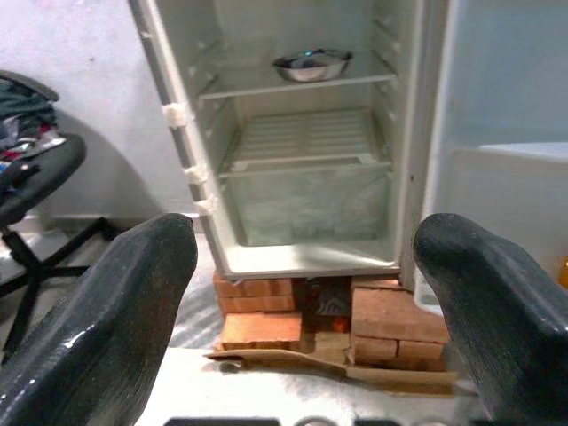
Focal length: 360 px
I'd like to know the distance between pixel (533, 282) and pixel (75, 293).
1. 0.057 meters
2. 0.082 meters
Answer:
2.
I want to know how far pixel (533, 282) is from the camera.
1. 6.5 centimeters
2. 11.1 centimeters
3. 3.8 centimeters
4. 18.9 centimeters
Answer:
1.
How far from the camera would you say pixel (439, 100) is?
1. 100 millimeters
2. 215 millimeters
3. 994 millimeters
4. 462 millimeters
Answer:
4.
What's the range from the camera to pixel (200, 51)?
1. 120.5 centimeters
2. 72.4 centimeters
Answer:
2.
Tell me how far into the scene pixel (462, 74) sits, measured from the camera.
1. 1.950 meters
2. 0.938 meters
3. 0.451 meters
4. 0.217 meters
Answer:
3.
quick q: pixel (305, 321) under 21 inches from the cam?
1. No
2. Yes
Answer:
1.
